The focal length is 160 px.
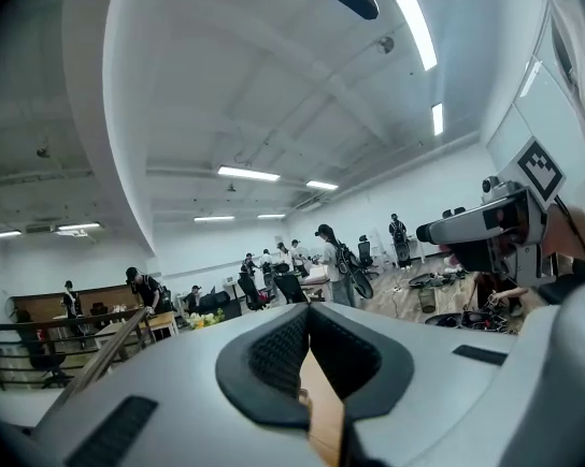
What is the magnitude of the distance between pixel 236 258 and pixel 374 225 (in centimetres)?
511.3

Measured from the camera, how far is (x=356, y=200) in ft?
17.501

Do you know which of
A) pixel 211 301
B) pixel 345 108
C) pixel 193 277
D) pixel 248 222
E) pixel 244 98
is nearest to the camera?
pixel 211 301

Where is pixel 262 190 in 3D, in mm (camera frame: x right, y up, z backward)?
(-980, 1410, -5207)

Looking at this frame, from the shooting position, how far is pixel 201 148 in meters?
2.758

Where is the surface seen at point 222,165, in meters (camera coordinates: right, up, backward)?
(-1.136, 1.071, -2.385)

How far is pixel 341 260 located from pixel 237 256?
4.880 meters

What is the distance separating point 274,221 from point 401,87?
20.419 feet

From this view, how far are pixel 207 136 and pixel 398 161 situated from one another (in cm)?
495.5

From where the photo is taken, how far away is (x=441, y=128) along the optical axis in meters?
2.204

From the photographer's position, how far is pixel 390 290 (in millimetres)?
2932

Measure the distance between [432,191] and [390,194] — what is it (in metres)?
1.276

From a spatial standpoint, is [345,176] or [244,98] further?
[345,176]

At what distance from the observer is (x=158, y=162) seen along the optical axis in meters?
2.609

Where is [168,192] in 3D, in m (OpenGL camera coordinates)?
(-3.192, 1.008, -3.576)

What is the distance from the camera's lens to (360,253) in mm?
4661

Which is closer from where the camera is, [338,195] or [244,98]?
[244,98]

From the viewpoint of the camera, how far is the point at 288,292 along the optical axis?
228.3 centimetres

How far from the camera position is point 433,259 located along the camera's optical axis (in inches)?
140.47

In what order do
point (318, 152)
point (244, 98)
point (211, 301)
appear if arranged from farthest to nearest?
1. point (318, 152)
2. point (244, 98)
3. point (211, 301)

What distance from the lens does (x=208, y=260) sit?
537.0cm

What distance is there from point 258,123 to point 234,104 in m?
0.625

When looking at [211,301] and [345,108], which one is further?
[345,108]
